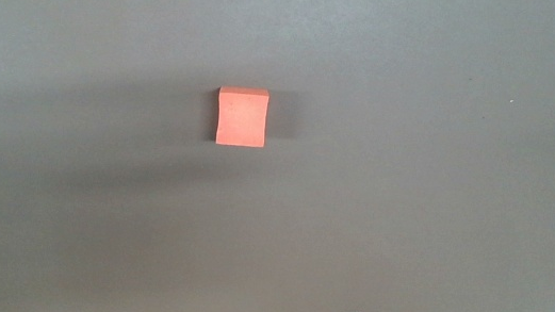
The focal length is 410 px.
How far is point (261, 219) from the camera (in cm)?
60.0
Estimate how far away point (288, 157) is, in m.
0.57
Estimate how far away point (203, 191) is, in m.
0.59
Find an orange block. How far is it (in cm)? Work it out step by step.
Location: (242, 116)
Opposite edges: (219, 115), (265, 118)
Apparent span = sqrt((265 - 219)^2 + (118 - 115)^2) = 46 px
Real span ≈ 5.4 cm
Depth = focal length * real span / apparent span = 410 * 5.4 / 46 = 48.1 cm
